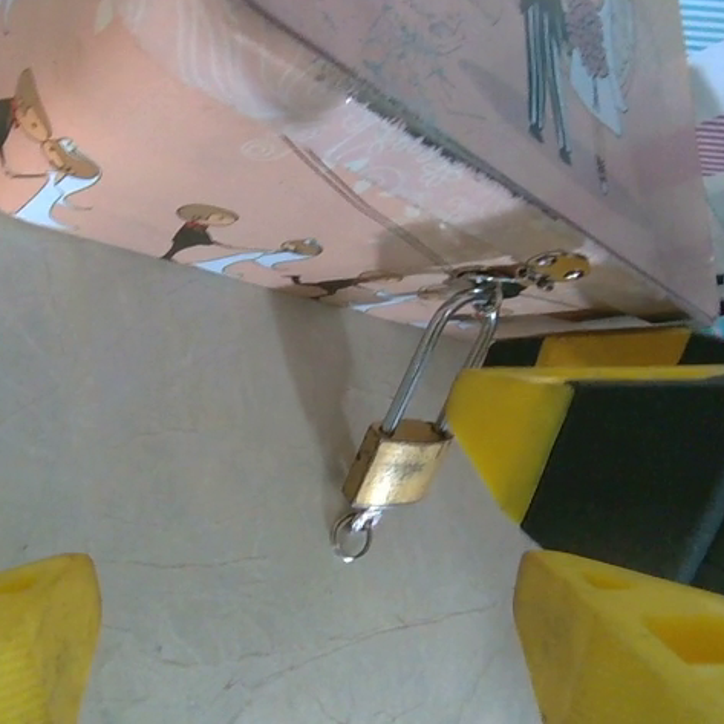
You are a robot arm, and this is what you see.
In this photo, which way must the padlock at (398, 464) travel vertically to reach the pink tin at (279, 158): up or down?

Up.

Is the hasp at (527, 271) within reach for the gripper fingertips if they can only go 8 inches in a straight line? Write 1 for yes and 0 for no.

1

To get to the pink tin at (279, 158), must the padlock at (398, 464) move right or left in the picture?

Left.

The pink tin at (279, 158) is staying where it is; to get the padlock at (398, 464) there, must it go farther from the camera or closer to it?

Closer.

